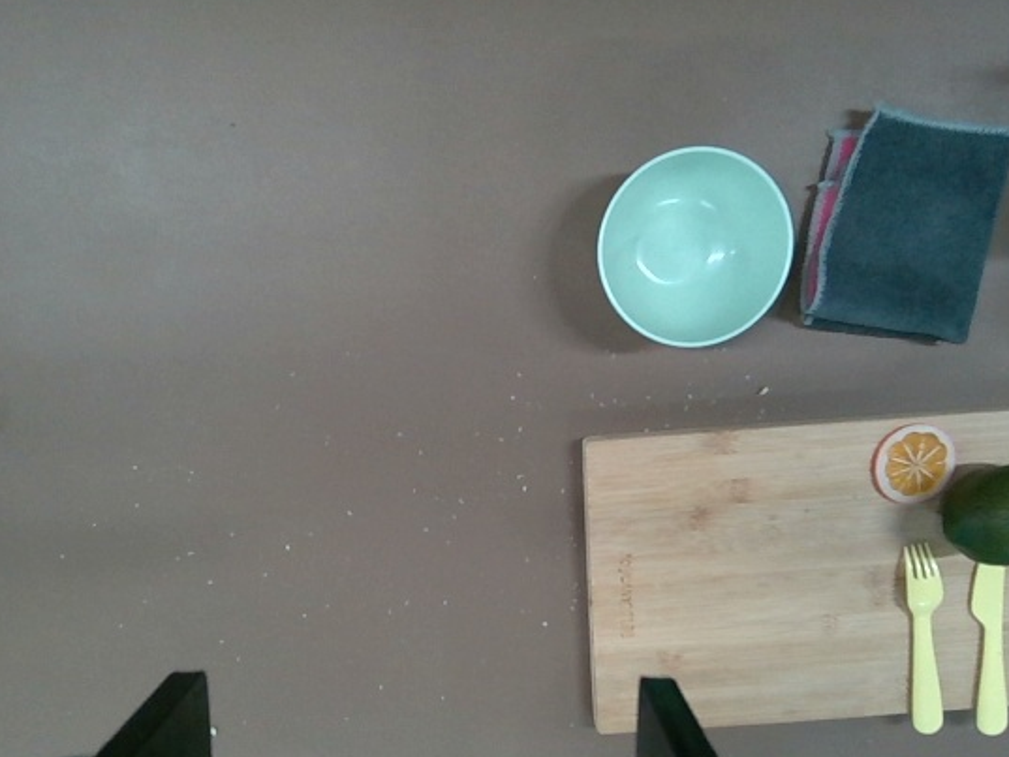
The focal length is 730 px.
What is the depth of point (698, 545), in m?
0.528
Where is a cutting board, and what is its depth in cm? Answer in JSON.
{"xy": [746, 571], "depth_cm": 53.2}
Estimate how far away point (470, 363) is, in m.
0.514
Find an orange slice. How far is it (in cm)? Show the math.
Position in the image: (914, 463)
Edges: (872, 463), (955, 463)
Apparent size = 955 − 872 = 83 px
Actual size ≈ 5.9 cm
Distance from the camera = focal length × actual size ÷ apparent size = 730 × 5.9 ÷ 83 = 51.9 cm
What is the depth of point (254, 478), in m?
0.535
